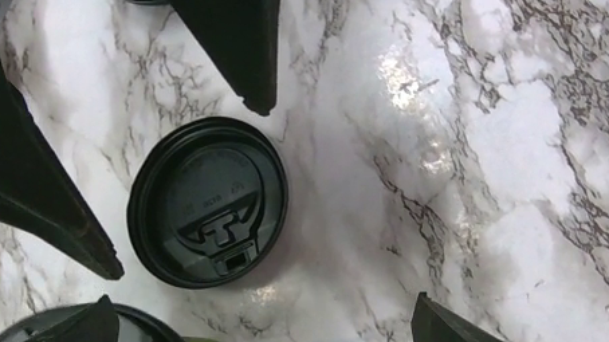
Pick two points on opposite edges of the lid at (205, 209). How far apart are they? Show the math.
Physical size: about 9.3 cm
Edges: (169, 283), (248, 125)
Size in pixels = sqrt((248 - 169)^2 + (283 - 125)^2) = 177 px
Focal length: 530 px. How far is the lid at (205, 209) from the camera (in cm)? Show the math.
Distance = focal length * physical size / size in pixels = 530 * 9.3 / 177 = 27.8 cm
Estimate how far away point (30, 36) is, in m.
0.346
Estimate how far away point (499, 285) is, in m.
0.243
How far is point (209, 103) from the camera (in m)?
0.299
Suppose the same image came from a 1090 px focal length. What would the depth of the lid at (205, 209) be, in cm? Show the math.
Distance = focal length * physical size / size in pixels = 1090 * 9.3 / 177 = 57.3 cm
